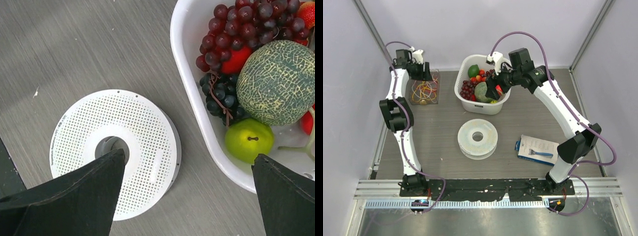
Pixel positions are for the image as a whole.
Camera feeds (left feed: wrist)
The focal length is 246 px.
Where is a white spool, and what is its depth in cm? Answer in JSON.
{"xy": [141, 128], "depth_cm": 36.9}
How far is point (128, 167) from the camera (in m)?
0.37
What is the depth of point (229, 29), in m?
0.32
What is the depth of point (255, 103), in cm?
32.9
